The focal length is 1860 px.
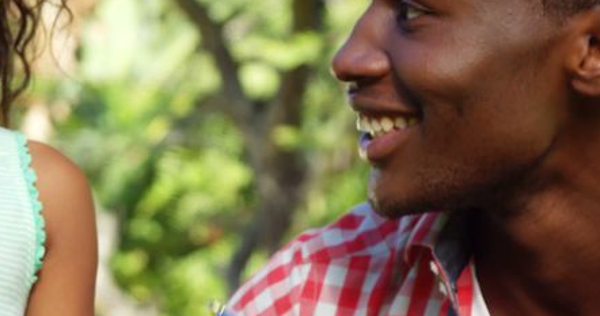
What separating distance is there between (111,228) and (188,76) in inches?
59.8

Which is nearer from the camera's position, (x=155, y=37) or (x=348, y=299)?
(x=348, y=299)

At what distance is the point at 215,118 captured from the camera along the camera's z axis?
29.6ft

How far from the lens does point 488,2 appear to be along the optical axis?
263 centimetres

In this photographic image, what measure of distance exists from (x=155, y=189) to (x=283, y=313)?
5.73 metres

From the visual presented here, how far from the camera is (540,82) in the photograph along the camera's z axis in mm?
2657

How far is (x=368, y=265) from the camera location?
289cm

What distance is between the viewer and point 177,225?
8940 millimetres

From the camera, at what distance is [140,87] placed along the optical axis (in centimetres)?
886

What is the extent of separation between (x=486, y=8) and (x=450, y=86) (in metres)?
0.13

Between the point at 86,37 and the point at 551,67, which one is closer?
the point at 551,67

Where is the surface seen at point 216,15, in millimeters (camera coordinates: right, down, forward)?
(-395, -674, 8780)

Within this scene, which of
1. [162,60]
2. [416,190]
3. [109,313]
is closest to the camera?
[416,190]

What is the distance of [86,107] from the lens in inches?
327

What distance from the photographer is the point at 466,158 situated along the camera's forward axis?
261 cm

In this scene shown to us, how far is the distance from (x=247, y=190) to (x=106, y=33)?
4.21 ft

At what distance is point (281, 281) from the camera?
2.89 m

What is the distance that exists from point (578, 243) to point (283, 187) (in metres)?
5.47

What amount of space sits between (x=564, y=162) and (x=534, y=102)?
0.11 m

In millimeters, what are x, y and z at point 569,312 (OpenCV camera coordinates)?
(397, 228, 2734)

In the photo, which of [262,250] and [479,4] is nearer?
[479,4]

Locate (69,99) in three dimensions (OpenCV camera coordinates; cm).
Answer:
(-101, -26, 815)

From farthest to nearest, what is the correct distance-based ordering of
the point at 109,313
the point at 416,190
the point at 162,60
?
the point at 162,60, the point at 109,313, the point at 416,190
